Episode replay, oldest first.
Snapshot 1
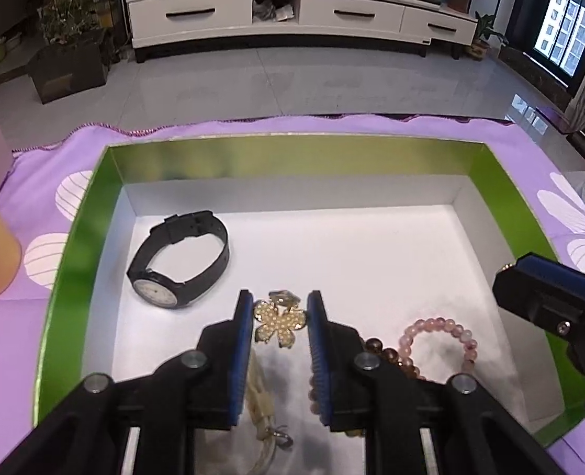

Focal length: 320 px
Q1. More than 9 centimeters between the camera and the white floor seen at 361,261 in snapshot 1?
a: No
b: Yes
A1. b: Yes

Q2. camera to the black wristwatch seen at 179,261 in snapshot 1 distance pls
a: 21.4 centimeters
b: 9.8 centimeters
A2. a: 21.4 centimeters

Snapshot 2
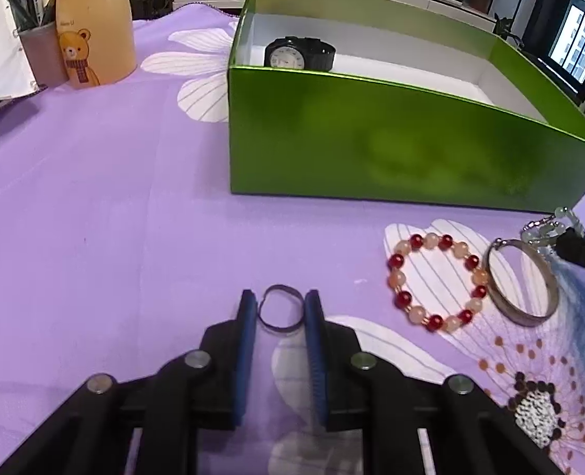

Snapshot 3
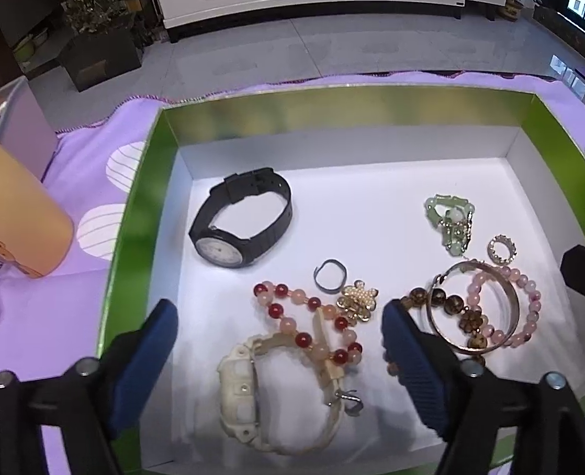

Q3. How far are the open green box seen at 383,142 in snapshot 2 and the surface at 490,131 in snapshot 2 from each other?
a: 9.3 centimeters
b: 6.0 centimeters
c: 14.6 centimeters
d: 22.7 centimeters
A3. b: 6.0 centimeters

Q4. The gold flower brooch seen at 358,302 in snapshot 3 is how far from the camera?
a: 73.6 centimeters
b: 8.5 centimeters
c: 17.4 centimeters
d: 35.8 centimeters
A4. c: 17.4 centimeters

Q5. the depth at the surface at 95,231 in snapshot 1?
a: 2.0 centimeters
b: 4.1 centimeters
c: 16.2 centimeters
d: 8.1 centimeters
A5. c: 16.2 centimeters

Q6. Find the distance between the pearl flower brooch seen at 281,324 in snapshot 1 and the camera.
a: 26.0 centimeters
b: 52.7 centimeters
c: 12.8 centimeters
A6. c: 12.8 centimeters

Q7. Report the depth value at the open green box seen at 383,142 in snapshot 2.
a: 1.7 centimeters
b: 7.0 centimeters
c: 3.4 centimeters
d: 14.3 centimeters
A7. d: 14.3 centimeters

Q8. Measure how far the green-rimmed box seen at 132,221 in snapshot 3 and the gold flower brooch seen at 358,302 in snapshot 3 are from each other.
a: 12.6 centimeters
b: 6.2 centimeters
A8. a: 12.6 centimeters

